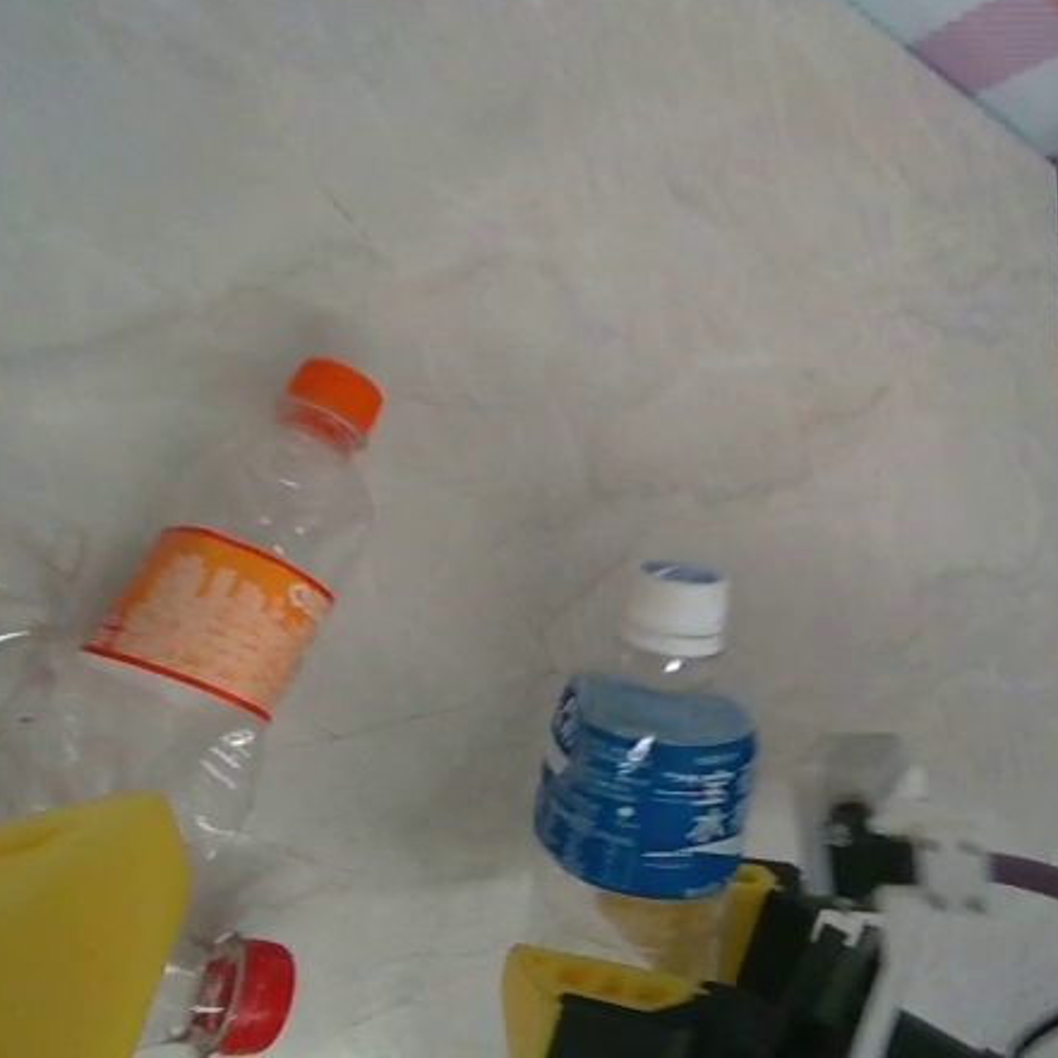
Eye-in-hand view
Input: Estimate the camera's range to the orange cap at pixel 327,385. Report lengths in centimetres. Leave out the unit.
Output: 30.1
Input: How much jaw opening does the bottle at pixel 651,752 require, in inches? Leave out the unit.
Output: 2.3
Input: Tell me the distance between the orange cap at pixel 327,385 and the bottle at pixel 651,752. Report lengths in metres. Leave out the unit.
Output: 0.154
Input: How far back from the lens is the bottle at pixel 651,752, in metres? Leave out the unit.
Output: 0.259
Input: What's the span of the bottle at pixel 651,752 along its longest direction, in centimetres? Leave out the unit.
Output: 11.7
